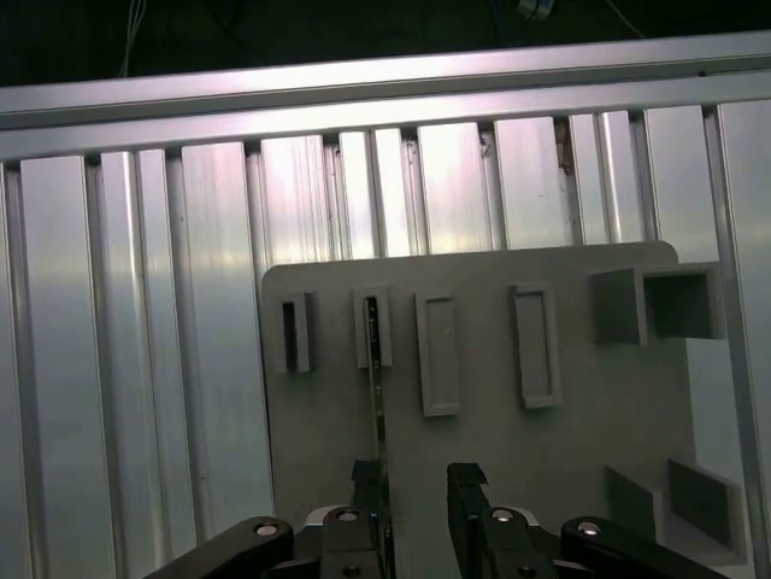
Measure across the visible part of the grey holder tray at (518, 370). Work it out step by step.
Physical span ≈ 20.6 cm
Edges: (270, 428), (689, 402)
Span in pixels = √((689 − 270)² + (428 − 402)²) = 420 px
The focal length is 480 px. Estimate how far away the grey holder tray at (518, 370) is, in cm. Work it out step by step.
Depth = focal length × physical span ÷ span in pixels = 480 × 20.6 ÷ 420 = 23.5 cm
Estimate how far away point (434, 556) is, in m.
0.226
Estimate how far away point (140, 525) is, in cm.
23.1
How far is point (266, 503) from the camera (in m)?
0.232
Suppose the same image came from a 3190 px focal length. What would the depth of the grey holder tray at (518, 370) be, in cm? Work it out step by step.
Depth = focal length × physical span ÷ span in pixels = 3190 × 20.6 ÷ 420 = 156.5 cm
